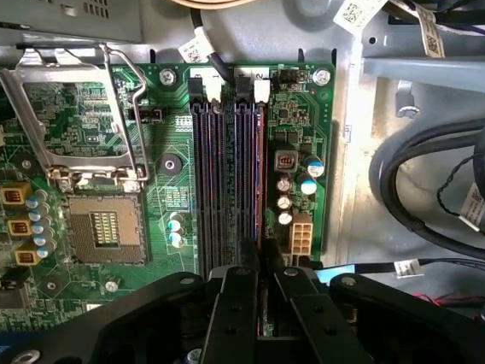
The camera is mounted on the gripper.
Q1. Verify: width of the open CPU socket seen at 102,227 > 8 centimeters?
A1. no

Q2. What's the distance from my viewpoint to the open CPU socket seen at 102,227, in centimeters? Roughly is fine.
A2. approx. 18 centimeters

